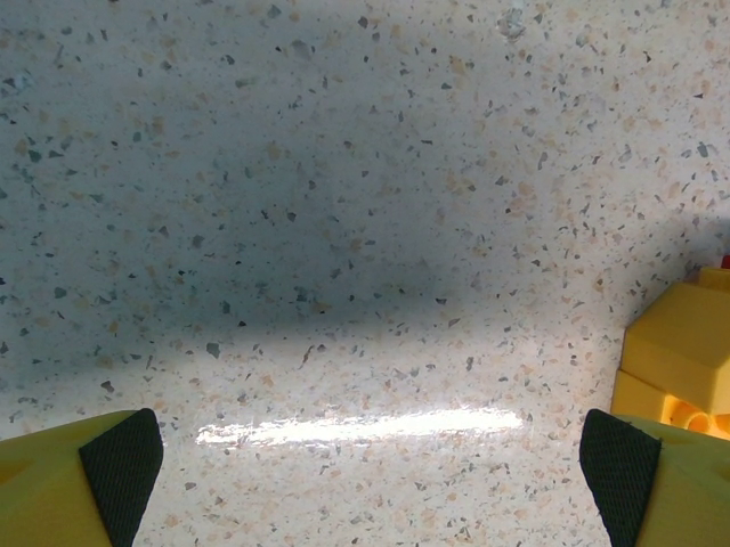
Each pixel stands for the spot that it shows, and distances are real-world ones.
From the point at (660, 418) to the point at (2, 320) it is 18 cm.
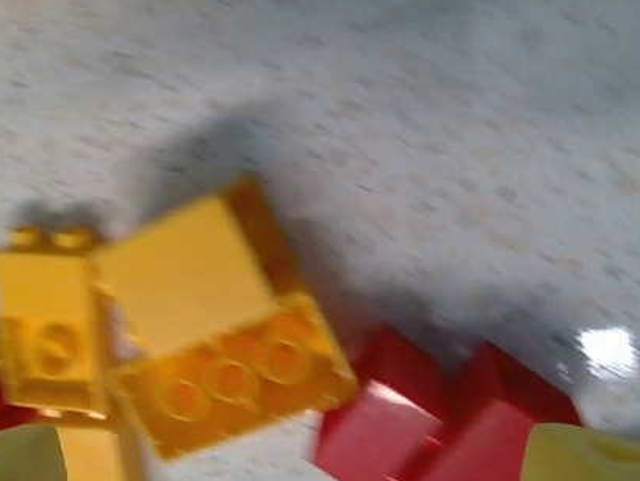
From the point at (402, 401) to the point at (158, 347) it is 6 cm.
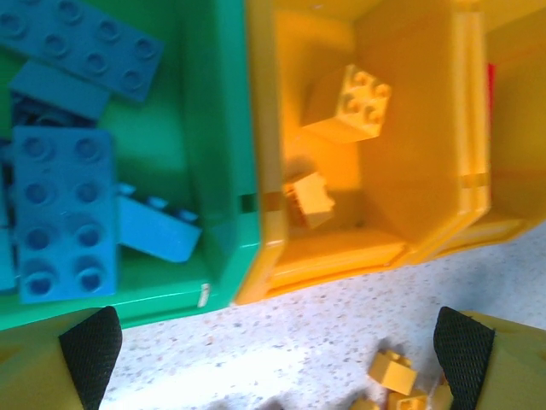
From the point at (206, 196) to the point at (525, 367) it is 13 cm.
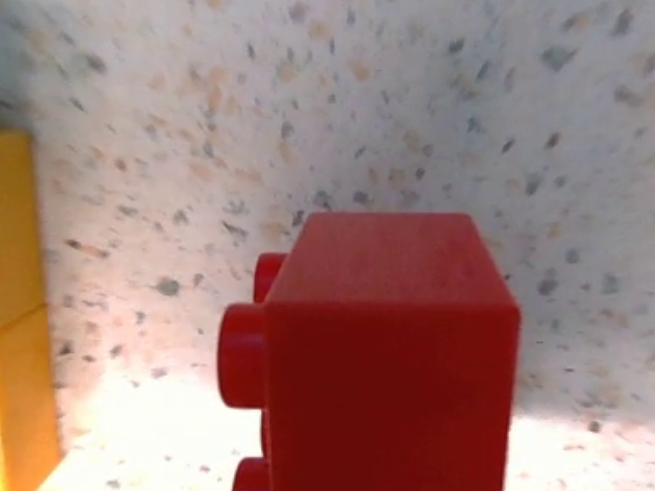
From the point at (596, 62) to the point at (22, 265) it is 9 cm.
